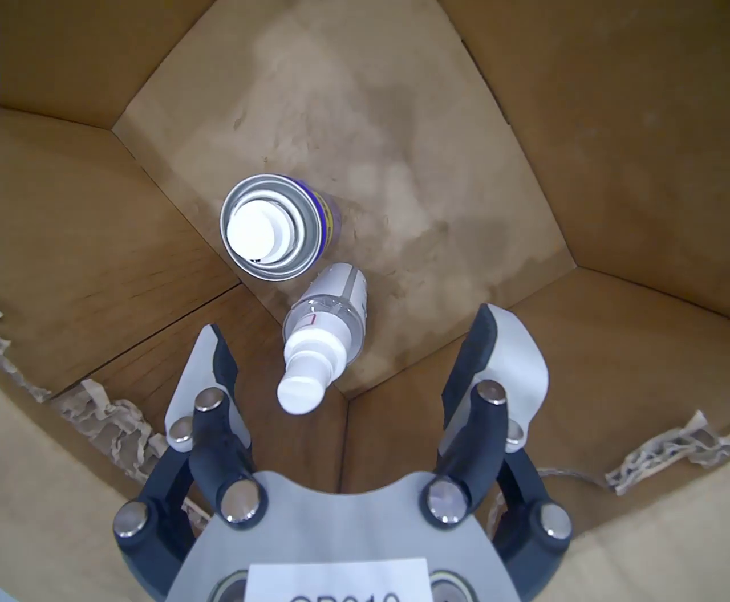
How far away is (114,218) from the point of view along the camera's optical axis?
0.159 meters

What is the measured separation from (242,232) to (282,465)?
13.5cm

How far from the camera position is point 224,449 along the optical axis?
6.9cm

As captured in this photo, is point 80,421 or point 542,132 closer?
point 80,421

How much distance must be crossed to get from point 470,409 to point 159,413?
132mm

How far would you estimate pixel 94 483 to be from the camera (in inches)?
3.68

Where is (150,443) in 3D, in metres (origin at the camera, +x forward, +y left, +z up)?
(0.112, 0.085, -0.063)

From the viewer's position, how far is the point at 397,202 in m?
0.198

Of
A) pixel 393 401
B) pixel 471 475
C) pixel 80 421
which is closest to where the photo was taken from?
pixel 471 475

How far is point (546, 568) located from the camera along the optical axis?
0.178 feet

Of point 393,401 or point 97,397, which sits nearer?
point 97,397

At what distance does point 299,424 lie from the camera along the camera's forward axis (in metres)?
0.193

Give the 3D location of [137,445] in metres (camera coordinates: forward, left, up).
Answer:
(0.109, 0.089, -0.062)

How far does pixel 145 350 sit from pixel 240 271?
4.05 inches

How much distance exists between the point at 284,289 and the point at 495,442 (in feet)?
0.624

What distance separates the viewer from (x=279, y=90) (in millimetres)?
180

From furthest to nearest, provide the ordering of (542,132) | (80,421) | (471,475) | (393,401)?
(393,401) > (542,132) > (80,421) > (471,475)

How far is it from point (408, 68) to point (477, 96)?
48mm

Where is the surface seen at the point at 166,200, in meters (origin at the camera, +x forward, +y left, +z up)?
(0.205, 0.143, 0.070)

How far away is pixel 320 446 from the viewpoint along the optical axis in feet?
0.643

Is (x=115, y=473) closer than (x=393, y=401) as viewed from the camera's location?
Yes

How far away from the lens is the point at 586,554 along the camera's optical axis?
90mm

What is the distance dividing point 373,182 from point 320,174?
38 millimetres
